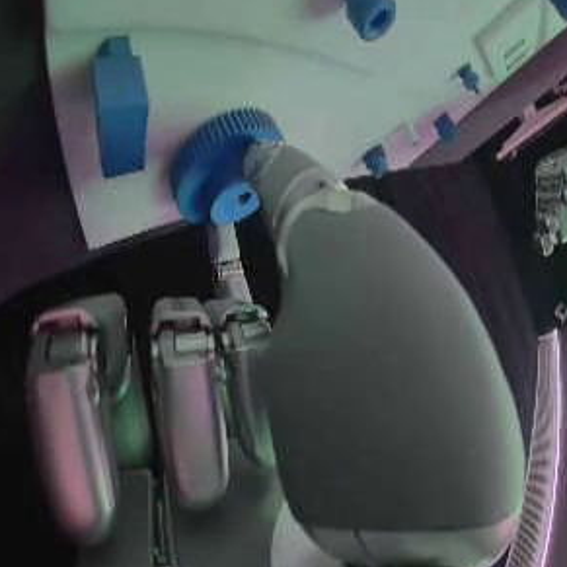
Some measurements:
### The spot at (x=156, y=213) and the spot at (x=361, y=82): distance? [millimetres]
Around 131 mm

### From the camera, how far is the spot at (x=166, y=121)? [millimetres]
Around 86 mm

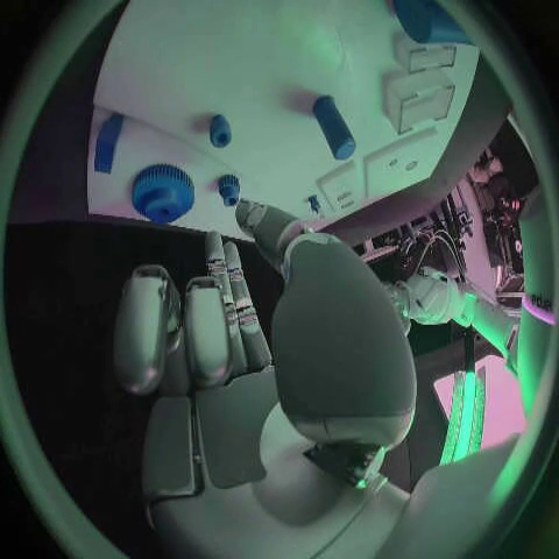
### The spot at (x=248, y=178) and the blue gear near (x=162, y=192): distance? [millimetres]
Around 84 mm

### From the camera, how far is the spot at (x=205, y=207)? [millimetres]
Around 171 mm

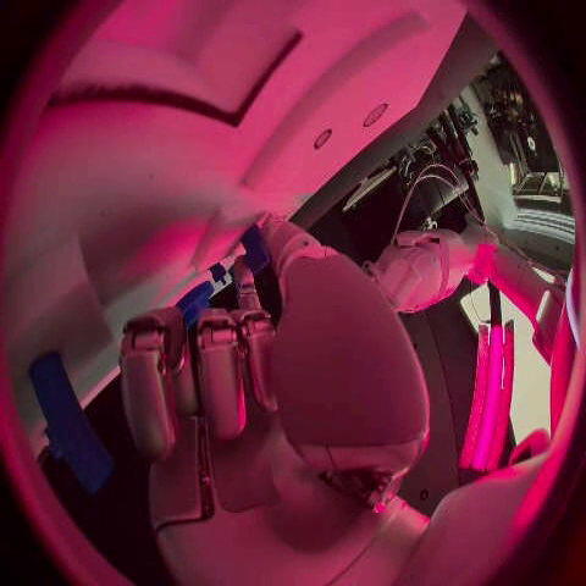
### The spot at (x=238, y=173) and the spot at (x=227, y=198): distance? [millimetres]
Around 14 mm

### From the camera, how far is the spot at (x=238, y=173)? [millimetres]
Around 68 mm

